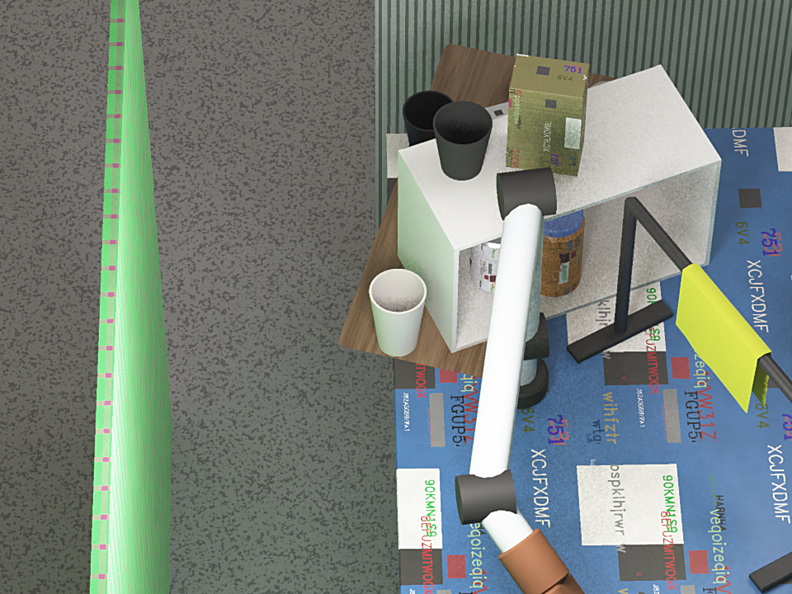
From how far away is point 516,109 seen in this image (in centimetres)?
466.6

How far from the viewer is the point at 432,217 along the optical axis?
472.5 centimetres

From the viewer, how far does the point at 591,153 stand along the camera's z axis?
478.0 cm

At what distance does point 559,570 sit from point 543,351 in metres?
0.436

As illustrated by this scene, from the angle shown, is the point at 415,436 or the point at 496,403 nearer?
the point at 496,403

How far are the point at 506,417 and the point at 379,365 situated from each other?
4.476ft

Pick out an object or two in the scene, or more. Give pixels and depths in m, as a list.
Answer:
- cup (462, 138): 4.765 m

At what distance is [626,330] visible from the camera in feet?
15.970

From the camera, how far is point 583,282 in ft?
16.162

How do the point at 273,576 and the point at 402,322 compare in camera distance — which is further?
the point at 273,576

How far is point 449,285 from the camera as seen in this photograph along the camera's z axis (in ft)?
15.601

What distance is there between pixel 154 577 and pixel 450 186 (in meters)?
0.770

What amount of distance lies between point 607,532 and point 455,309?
14.88 inches

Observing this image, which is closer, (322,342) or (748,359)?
(748,359)

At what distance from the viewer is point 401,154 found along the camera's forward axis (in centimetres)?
477.6

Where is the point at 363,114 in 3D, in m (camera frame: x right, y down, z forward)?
(-0.057, -0.321, 6.095)

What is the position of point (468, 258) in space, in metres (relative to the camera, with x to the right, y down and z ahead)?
(0.103, -0.055, 4.952)

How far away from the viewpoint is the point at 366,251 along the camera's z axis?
5906 millimetres
